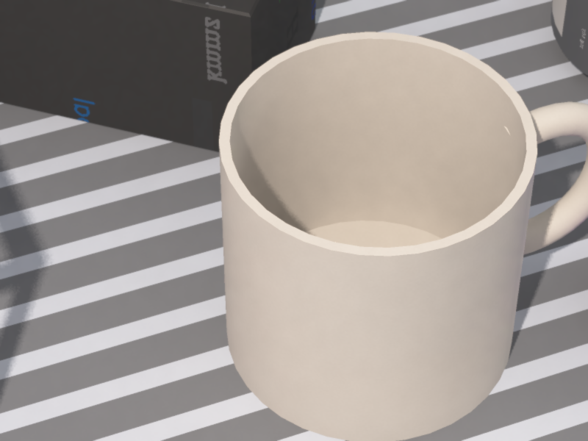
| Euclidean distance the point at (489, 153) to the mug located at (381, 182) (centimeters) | 4.8 |
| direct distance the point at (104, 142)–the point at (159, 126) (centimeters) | 2.1 |
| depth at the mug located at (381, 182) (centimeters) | 59.7 |
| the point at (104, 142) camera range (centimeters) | 64.1 |
